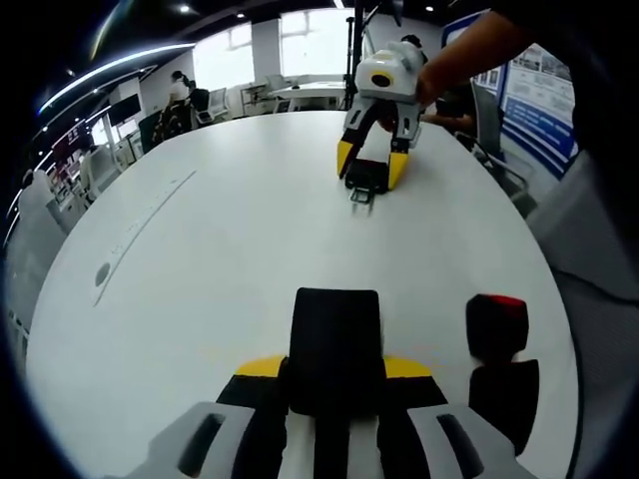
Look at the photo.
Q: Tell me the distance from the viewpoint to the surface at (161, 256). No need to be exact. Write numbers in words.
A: one hundred seventy-nine millimetres
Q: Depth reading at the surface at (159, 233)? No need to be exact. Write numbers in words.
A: two hundred five millimetres
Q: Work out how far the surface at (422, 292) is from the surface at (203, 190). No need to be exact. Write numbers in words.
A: three hundred five millimetres
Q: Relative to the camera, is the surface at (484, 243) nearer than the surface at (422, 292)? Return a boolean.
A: false
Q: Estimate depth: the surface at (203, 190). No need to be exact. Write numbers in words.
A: two hundred sixty millimetres
